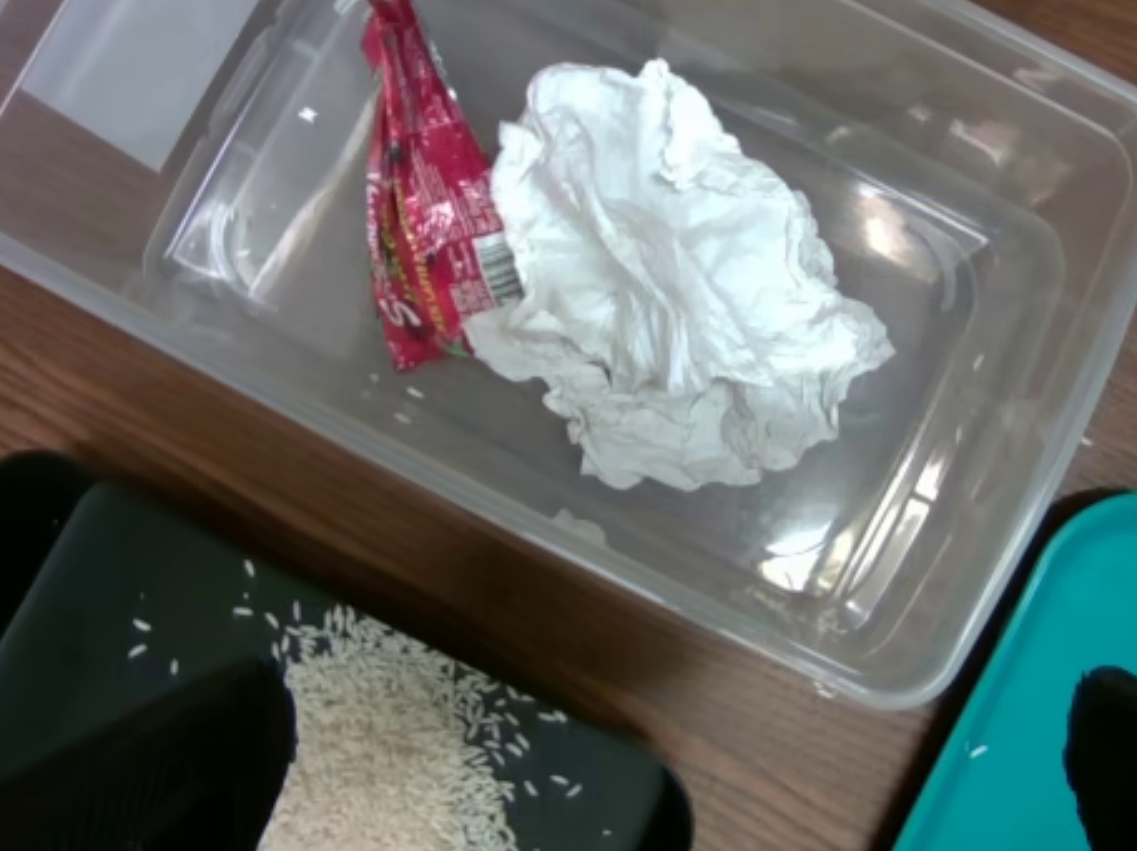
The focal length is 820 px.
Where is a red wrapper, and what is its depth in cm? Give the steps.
Location: (437, 244)
Edge pixels: (367, 182), (481, 153)
Span in pixels = sqrt((481 - 367)^2 + (182 - 153)^2) = 118 px
Actual span ≈ 4.3 cm
Distance from the camera = focal length * actual span / span in pixels = 820 * 4.3 / 118 = 29.9 cm
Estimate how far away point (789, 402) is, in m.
0.301
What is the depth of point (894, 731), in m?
0.311
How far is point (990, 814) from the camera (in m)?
0.306
